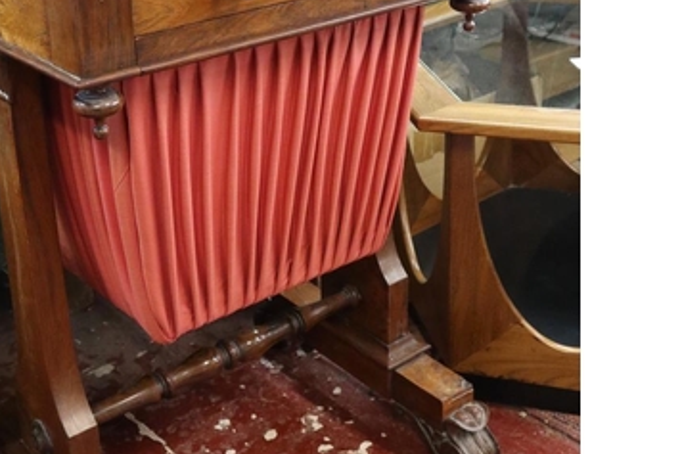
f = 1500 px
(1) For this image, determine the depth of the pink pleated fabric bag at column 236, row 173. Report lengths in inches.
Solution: 57.0 inches.
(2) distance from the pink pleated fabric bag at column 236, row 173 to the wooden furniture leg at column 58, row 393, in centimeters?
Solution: 29.4 centimeters.
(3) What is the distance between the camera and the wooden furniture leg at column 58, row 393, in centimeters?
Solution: 152.4 centimeters.
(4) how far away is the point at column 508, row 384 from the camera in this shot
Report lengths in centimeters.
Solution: 179.7 centimeters.
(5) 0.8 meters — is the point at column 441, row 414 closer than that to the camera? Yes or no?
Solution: No.
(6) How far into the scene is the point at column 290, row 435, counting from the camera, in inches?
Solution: 69.9 inches.
